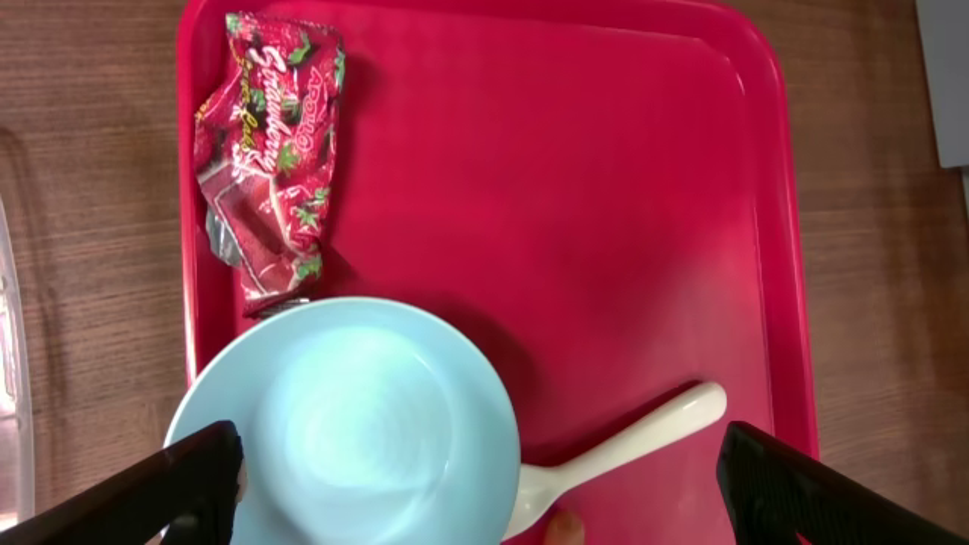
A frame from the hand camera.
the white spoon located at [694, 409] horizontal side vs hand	right
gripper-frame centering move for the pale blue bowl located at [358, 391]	5.4 cm left, then 6.6 cm down
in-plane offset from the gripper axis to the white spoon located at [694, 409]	10.7 cm right, then 9.9 cm down
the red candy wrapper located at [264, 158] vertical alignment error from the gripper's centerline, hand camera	2.7 cm up
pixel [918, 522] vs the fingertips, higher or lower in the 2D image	lower
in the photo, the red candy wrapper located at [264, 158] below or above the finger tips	above
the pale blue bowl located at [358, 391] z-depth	21.1 cm
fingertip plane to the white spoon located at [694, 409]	12.2 cm
